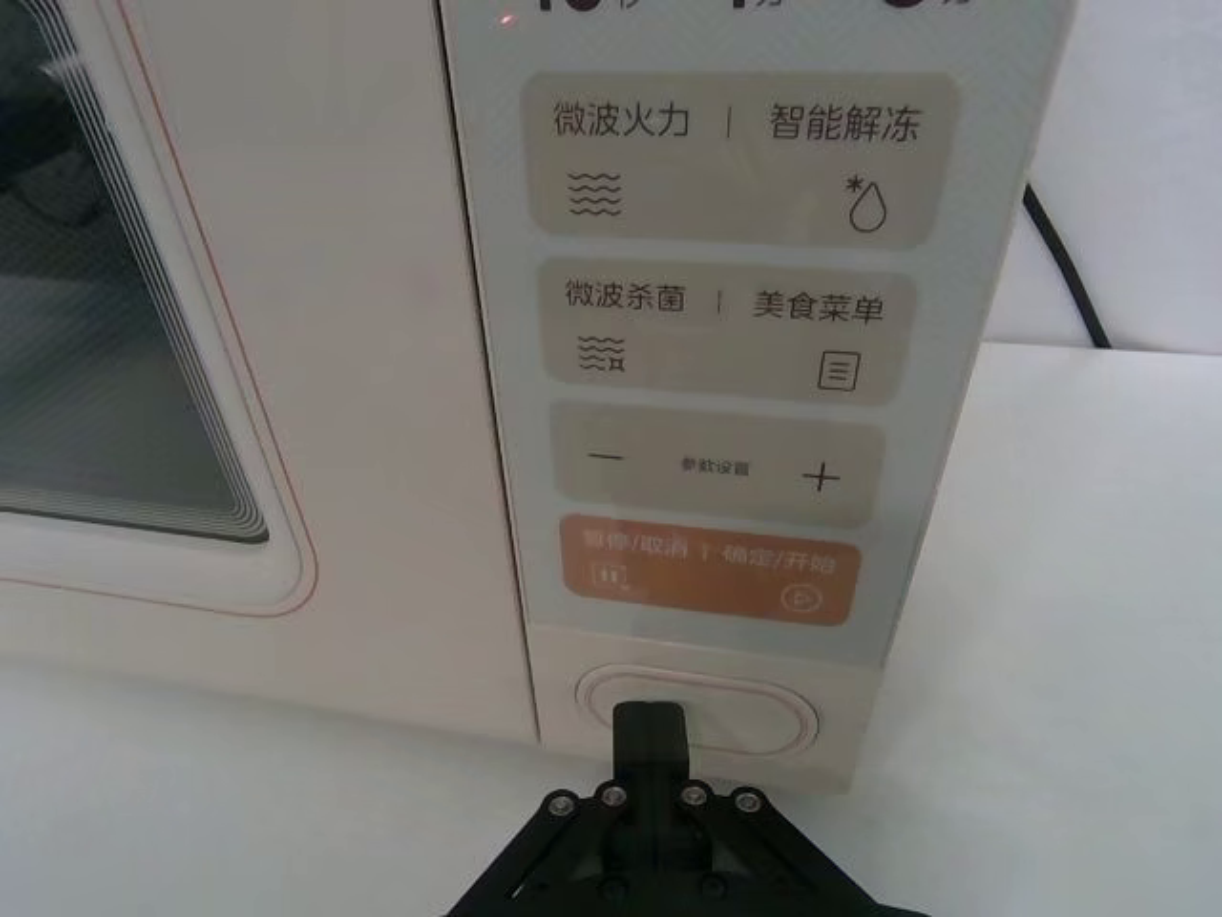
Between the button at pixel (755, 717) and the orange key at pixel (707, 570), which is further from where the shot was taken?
Farther: the button

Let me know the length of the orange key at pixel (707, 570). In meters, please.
It measures roughly 0.059 meters.

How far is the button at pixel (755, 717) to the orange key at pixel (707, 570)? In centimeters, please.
~4.8 centimeters

